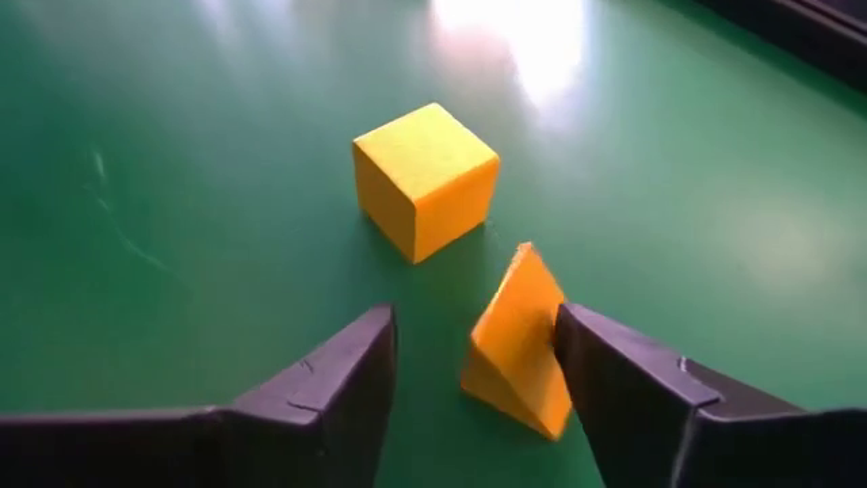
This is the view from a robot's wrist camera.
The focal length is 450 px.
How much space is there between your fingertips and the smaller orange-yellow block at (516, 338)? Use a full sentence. The distance separating the smaller orange-yellow block at (516, 338) from the fingertips is 8 millimetres.
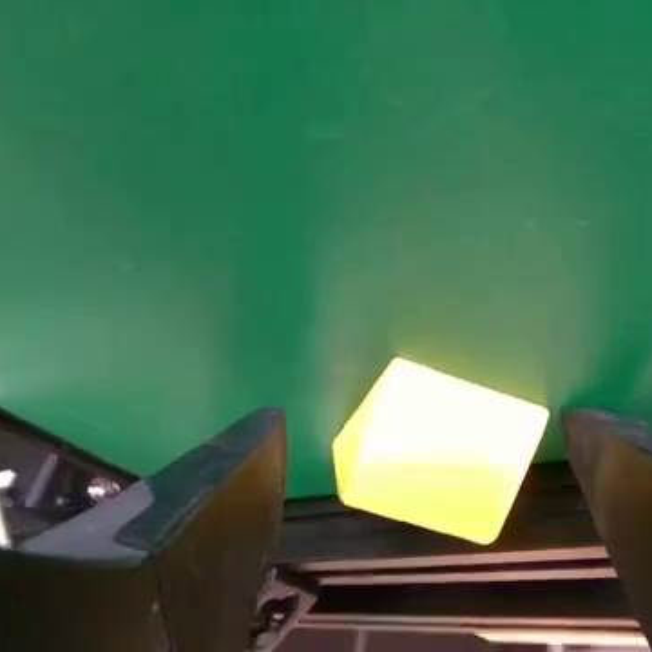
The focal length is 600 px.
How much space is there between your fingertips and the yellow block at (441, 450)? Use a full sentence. The distance separating the yellow block at (441, 450) from the fingertips is 8 millimetres.
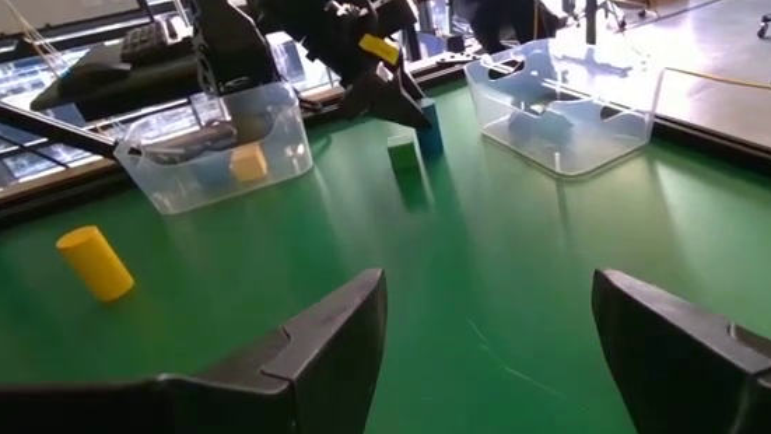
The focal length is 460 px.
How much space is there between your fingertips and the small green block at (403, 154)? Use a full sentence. The distance separating the small green block at (403, 154) from the fingertips is 430 millimetres.
